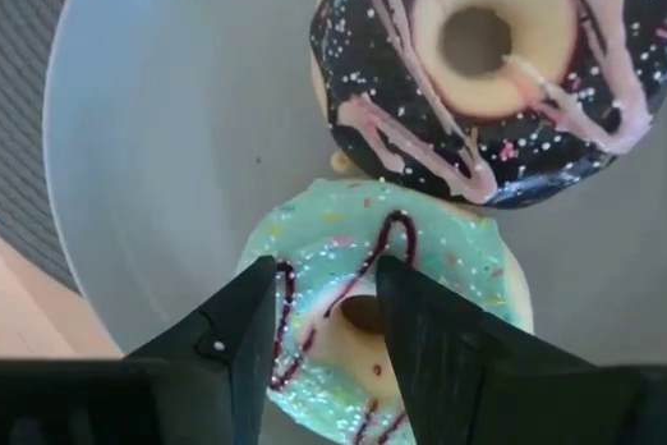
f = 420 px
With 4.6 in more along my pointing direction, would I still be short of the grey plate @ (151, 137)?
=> nope
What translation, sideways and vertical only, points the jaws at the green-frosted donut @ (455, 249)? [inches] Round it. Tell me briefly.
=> Just 1 in right and 1 in up.
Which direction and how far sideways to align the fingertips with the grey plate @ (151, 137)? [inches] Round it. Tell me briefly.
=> Roughly 2 in left for the grey plate @ (151, 137).
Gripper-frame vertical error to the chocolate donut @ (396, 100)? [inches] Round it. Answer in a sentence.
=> The gripper's vertical error to the chocolate donut @ (396, 100), expressed in its own frame, is 2 in up.
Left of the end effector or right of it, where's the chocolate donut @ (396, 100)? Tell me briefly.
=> Going by the photo, right.
